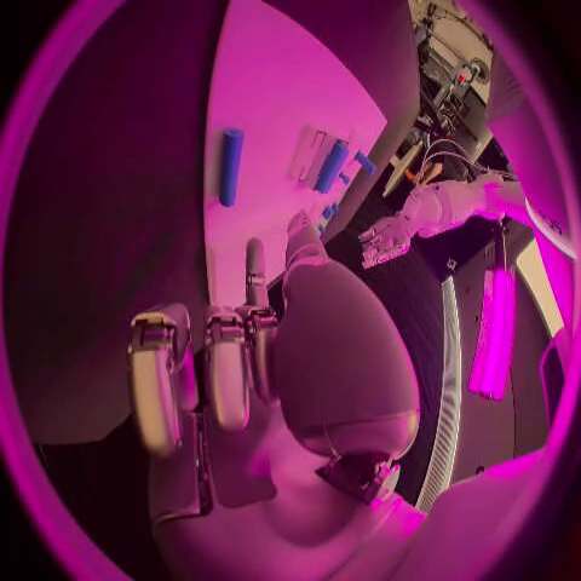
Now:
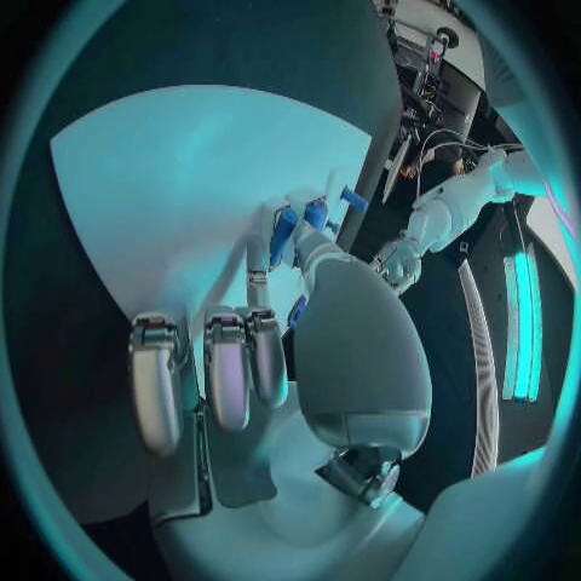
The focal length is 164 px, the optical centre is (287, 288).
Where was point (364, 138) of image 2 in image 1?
[380, 119]
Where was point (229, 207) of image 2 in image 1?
[291, 110]
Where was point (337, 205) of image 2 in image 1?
[350, 163]
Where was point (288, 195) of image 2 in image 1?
[323, 128]
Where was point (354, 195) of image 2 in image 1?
[366, 160]
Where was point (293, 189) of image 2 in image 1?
[327, 126]
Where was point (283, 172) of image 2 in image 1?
[325, 109]
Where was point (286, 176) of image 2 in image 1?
[326, 113]
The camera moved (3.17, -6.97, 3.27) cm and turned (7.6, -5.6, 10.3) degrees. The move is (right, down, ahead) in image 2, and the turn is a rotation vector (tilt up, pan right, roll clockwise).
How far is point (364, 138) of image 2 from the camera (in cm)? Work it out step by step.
In image 1: (380, 119)
Lens distortion: too large to triangulate
Estimated depth ≈ 21.7 cm
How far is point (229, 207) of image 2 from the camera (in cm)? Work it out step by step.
In image 1: (291, 110)
Lens distortion: too large to triangulate
Estimated depth ≈ 9.8 cm
